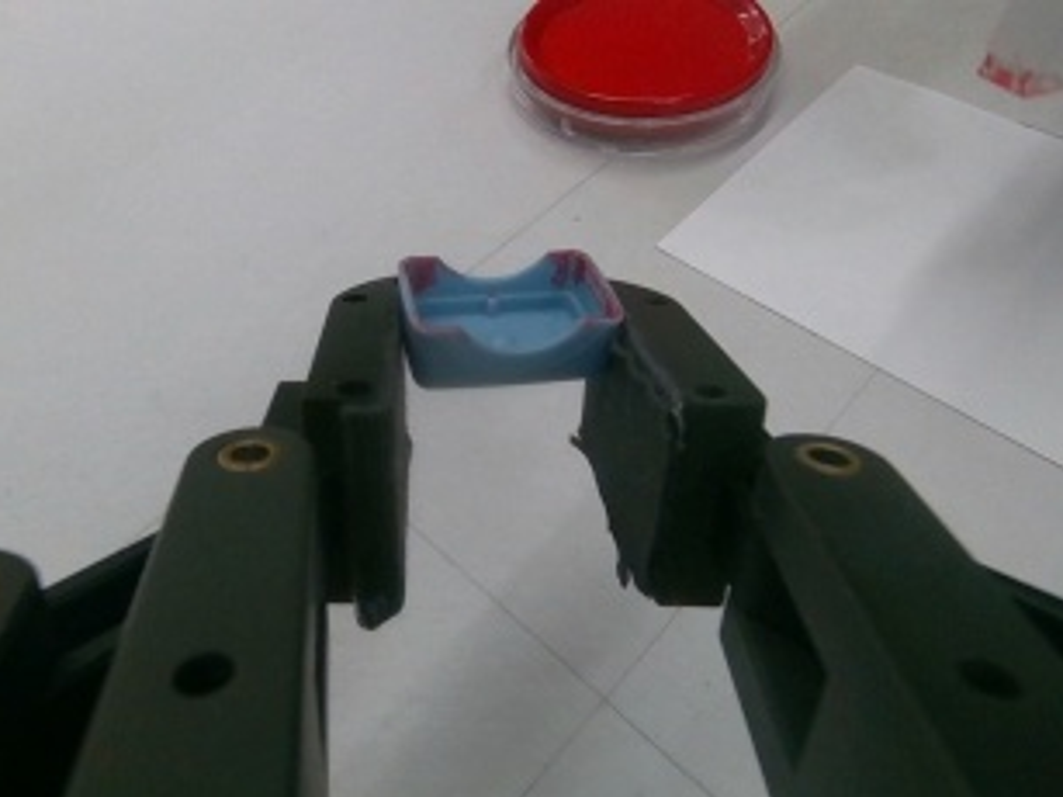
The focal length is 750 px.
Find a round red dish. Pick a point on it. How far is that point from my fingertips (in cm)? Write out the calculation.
Where the fingertips would meet: pixel (480, 383), depth ≈ 10.8 cm
Round red dish: pixel (631, 60), depth ≈ 22.3 cm
Forward = object depth - fingertip depth = 22.3 - 10.8 = 11.5 cm
Right of the fingertips ≈ 5.0 cm
Down from the fingertips ≈ -10.1 cm
Total distance = √(forward² + right² + down²) = √(11.5² + 5.0² + (-10.1)²) = 16.1 cm
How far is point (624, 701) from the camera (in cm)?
13.4
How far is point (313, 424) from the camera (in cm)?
7.8
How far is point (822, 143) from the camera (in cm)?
21.4
